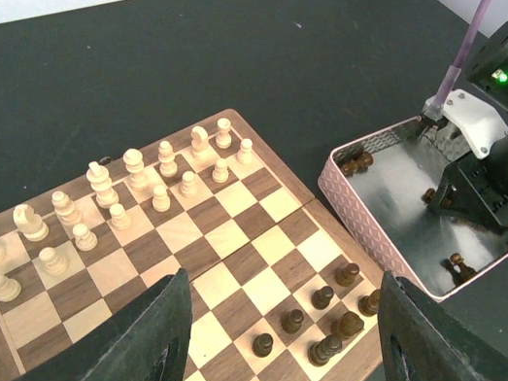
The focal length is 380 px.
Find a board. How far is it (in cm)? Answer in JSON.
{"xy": [257, 244], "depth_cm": 34.1}
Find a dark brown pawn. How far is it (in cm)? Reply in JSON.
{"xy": [294, 318], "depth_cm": 28.5}
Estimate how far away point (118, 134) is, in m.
0.413
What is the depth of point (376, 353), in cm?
30.6
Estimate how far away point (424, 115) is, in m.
0.361
